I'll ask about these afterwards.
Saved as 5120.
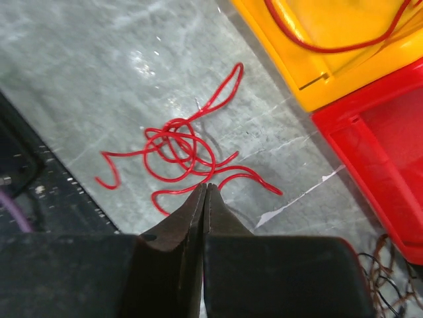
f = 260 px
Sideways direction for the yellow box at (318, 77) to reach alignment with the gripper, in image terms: left.
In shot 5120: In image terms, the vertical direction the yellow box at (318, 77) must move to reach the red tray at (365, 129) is down.
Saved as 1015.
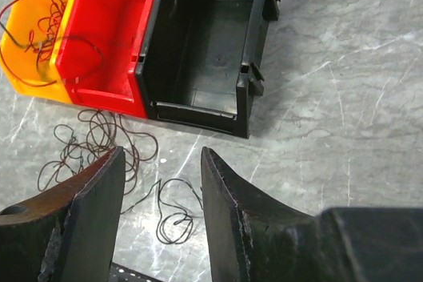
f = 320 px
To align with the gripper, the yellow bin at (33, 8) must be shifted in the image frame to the right.
